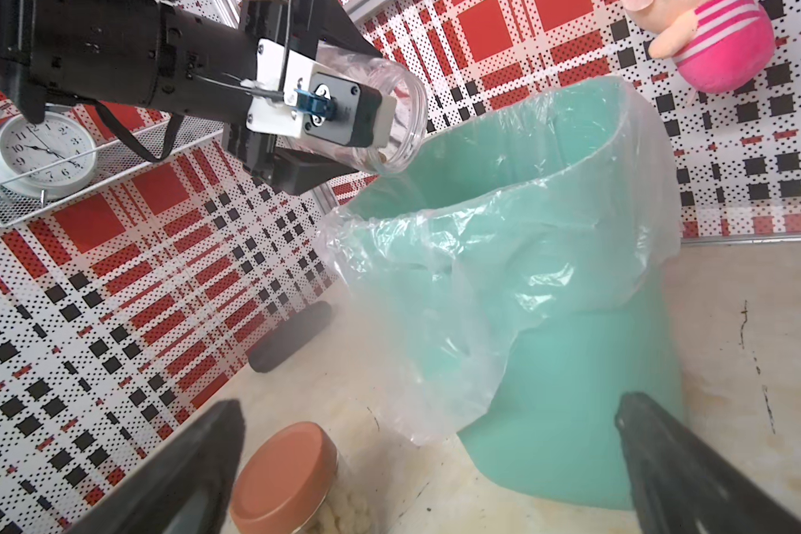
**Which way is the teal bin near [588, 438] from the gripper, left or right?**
right

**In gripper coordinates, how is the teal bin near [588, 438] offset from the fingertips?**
right by 10.4 cm, down by 14.9 cm, forward by 10.2 cm

